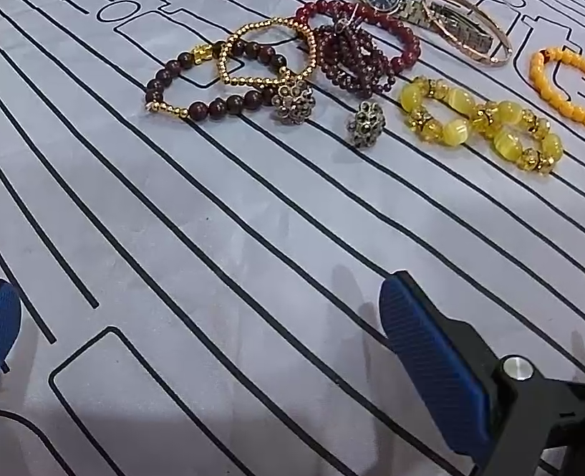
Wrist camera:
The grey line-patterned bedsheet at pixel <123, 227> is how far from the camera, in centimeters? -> 14.8
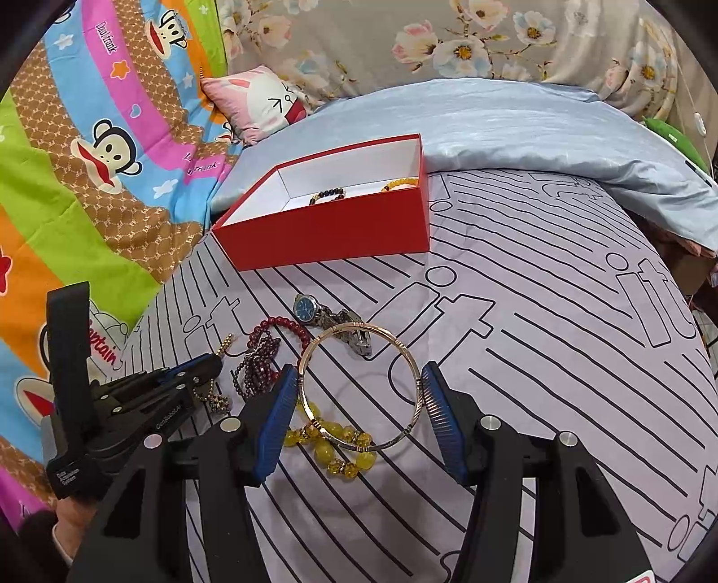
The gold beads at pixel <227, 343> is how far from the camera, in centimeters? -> 23.9
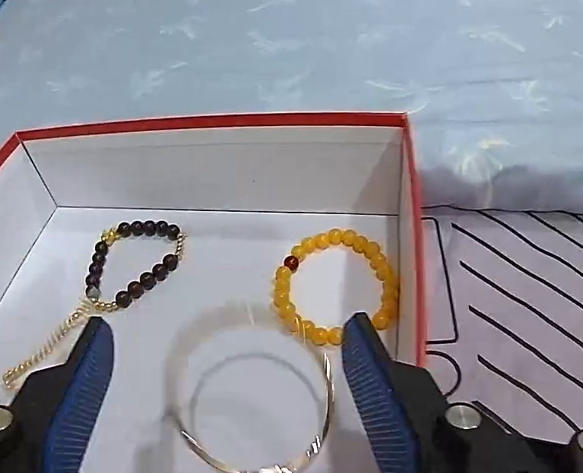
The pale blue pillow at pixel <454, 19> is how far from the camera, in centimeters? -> 35.2
